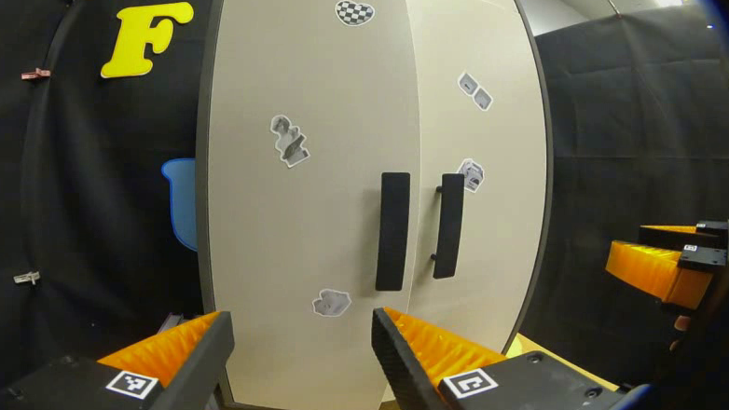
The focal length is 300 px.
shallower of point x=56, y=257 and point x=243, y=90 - point x=243, y=90
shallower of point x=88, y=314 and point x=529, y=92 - point x=529, y=92
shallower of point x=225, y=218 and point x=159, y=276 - point x=225, y=218
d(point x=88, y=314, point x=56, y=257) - 0.237 meters
